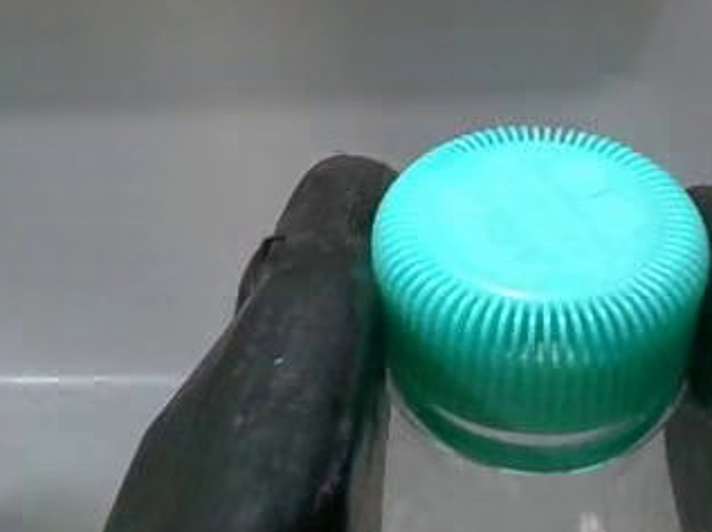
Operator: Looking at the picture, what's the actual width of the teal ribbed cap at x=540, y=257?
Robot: 0.027 meters
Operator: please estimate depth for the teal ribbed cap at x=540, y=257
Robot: 0.076 meters
